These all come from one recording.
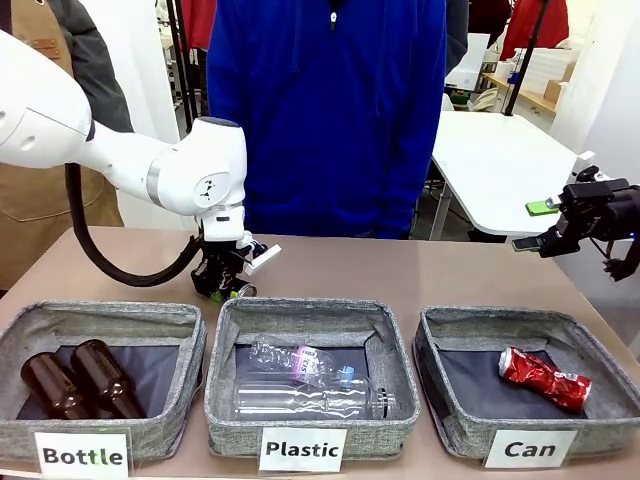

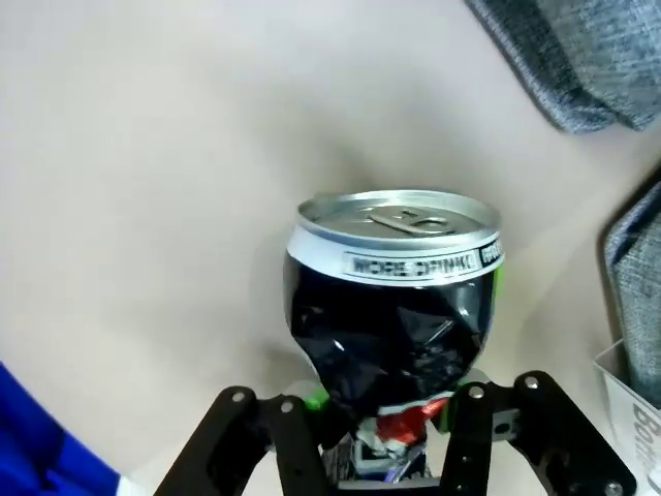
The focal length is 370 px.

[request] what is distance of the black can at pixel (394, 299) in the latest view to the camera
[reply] 85 millimetres, roughly.
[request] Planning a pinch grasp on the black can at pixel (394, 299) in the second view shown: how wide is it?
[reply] Around 56 millimetres, I'd say.
